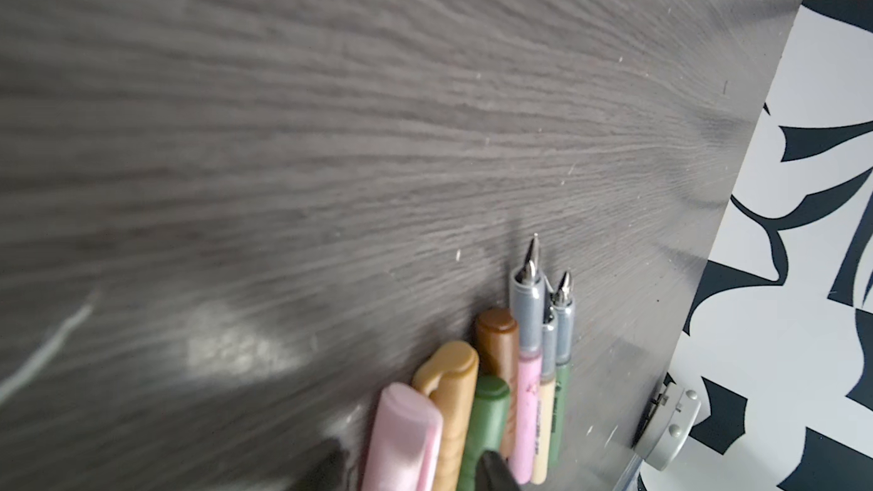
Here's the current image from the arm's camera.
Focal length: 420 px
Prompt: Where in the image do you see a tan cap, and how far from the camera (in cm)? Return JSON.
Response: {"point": [448, 413], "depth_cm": 10}

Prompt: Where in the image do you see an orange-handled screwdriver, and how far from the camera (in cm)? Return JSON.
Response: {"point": null, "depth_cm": null}

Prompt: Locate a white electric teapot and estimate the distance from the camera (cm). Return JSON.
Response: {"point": null, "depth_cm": null}

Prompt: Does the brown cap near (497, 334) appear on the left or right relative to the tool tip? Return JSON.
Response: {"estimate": "right"}

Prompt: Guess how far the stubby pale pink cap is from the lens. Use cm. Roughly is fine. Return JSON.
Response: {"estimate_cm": 9}

